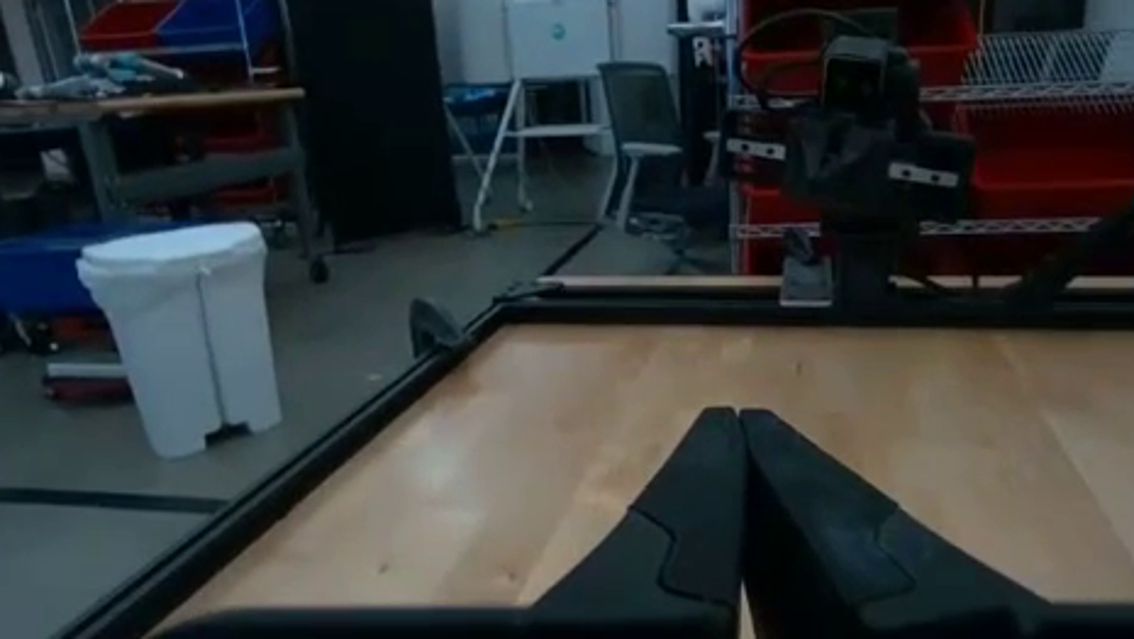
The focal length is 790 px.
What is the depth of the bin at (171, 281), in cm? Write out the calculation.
Actual span ≈ 59.4 cm
Edges: (167, 233), (204, 435)
Apparent span = √((204 − 167)² + (435 − 233)²) = 205 px
Depth = focal length × actual span ÷ apparent span = 790 × 59.4 ÷ 205 = 228.9 cm
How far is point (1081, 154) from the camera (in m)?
2.014
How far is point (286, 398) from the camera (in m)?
2.629
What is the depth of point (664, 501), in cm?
7.6
